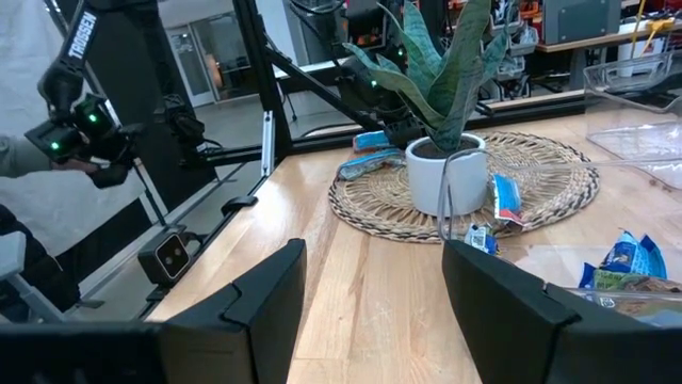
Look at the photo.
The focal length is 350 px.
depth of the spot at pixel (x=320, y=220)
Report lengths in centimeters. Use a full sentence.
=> The range from the camera to the spot at pixel (x=320, y=220) is 49.3 cm.
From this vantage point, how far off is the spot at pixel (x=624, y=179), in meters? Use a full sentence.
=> The spot at pixel (x=624, y=179) appears at a camera distance of 0.422 m.
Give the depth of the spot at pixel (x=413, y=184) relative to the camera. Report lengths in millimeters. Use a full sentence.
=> The range from the camera to the spot at pixel (x=413, y=184) is 432 mm.
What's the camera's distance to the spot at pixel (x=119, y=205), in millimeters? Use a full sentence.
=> The spot at pixel (x=119, y=205) lies at roughly 2416 mm from the camera.
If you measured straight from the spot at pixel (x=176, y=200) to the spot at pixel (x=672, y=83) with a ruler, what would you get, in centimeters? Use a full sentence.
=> In the real scene, the spot at pixel (x=176, y=200) and the spot at pixel (x=672, y=83) are separated by 300.7 cm, point to point.
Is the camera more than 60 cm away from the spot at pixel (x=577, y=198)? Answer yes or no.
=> no
